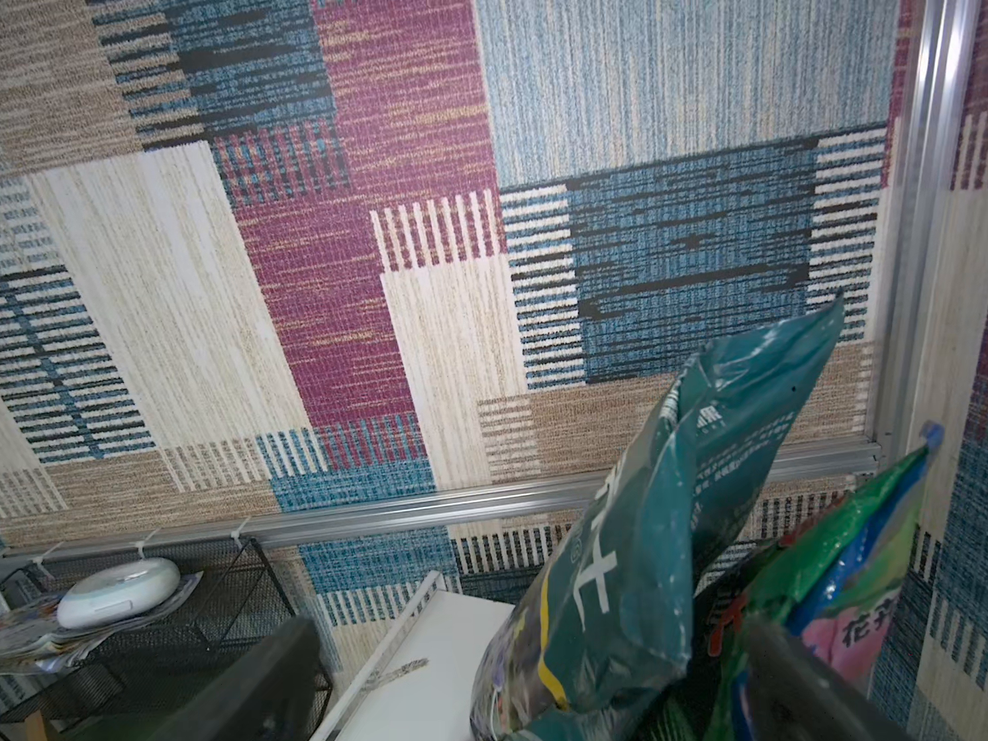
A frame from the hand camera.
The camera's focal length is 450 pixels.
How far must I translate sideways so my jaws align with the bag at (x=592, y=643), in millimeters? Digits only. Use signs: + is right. 23
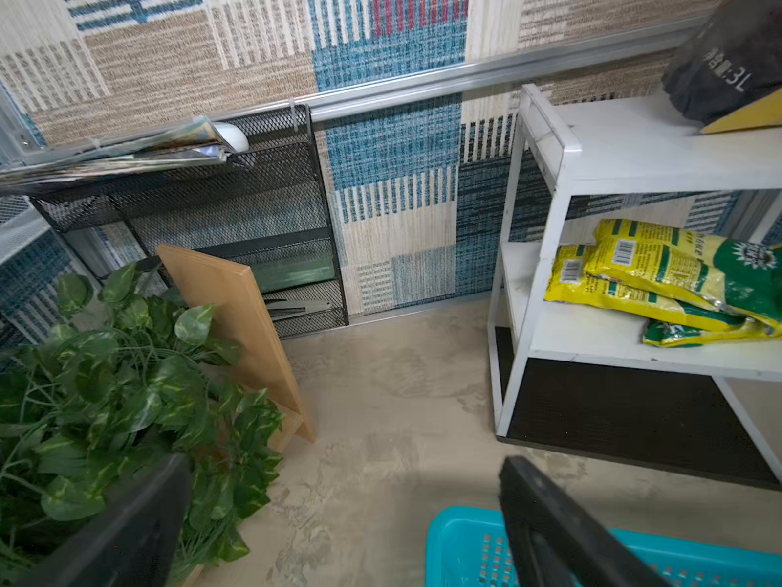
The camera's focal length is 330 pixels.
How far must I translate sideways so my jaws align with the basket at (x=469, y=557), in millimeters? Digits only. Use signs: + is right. 118
